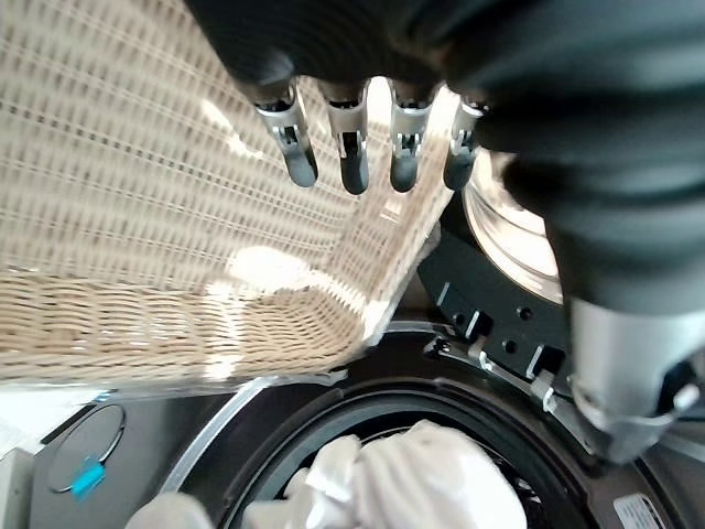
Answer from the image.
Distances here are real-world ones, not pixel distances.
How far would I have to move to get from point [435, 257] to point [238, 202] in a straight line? 21.9 centimeters
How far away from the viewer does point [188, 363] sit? 23.2 centimeters
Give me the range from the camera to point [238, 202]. 26.1 centimeters
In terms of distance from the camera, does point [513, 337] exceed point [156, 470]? no
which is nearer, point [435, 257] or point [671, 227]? point [671, 227]
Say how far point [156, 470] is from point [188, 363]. 28.3 centimeters
